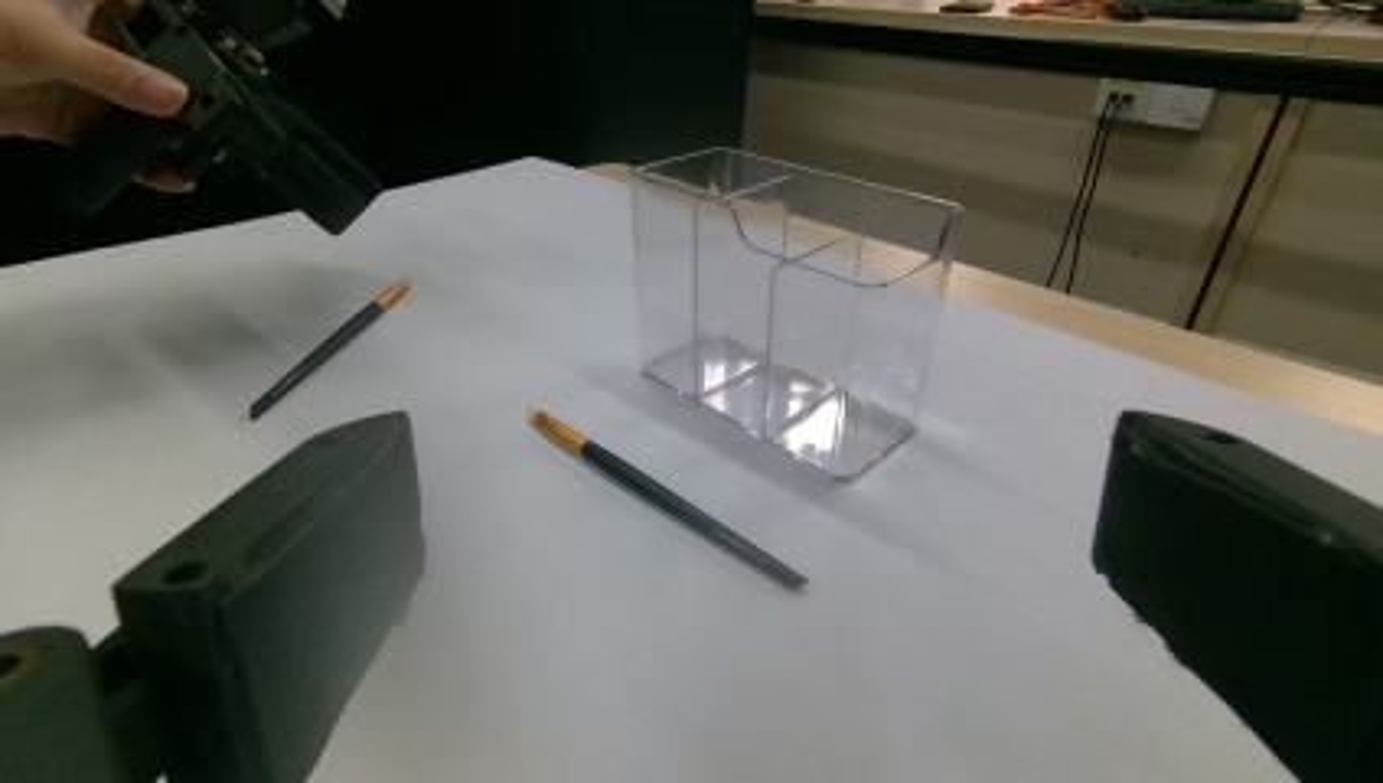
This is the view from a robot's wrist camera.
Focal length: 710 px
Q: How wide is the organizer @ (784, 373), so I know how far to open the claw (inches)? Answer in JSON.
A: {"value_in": 5.2}
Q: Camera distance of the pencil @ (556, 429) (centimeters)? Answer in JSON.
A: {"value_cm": 30.5}
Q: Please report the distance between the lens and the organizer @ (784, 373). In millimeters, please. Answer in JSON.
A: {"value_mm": 280}
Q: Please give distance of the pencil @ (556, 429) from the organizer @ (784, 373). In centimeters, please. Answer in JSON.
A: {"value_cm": 10.1}
